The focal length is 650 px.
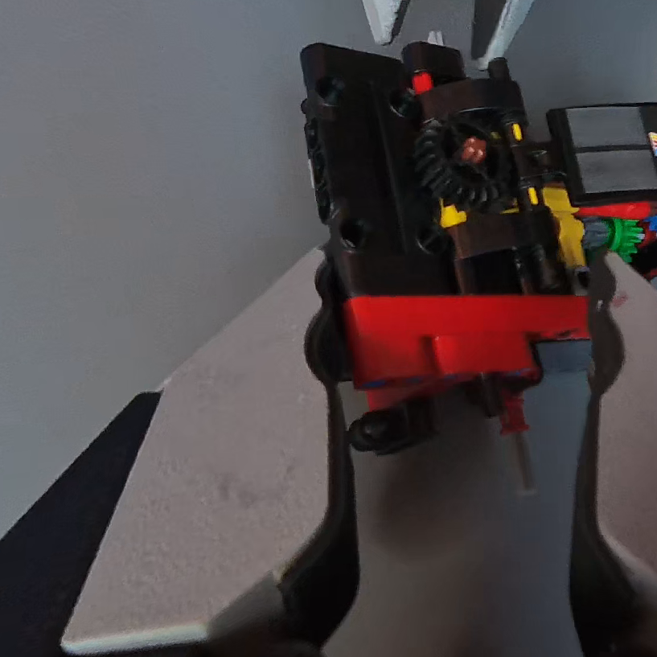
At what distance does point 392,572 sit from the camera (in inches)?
5.97

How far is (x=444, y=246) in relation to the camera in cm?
12.6

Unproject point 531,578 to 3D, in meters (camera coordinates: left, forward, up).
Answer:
(-0.053, 0.160, -0.064)

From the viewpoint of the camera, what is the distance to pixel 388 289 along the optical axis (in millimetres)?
119

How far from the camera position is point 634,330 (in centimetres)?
9.5

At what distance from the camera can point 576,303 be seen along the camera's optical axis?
0.424 feet

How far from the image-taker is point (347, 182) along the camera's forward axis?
0.12 metres

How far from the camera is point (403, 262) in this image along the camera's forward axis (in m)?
0.12

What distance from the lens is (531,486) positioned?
16.5cm

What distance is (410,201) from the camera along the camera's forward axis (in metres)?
0.13
